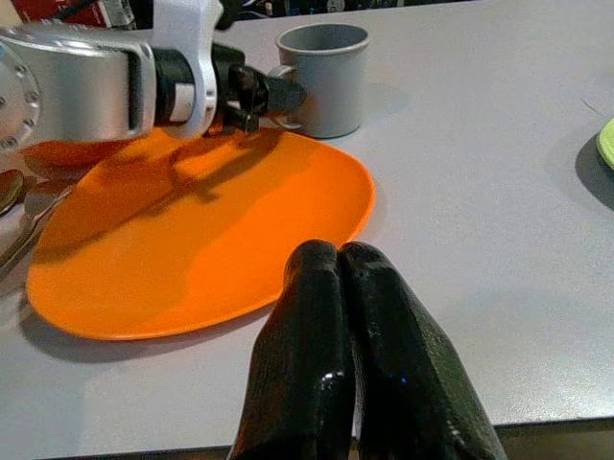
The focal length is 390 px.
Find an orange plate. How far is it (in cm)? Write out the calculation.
Position in the image: (200, 240)
Edge pixels: (42, 234), (358, 234)
Size in the image = 358 - 42 = 316 px
Real size ≈ 20.7 cm
Distance = focal length · real size / size in the image = 390 · 20.7 / 316 = 25.5 cm
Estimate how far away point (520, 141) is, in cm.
33.3
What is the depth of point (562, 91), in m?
0.40
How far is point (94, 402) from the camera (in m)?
0.19
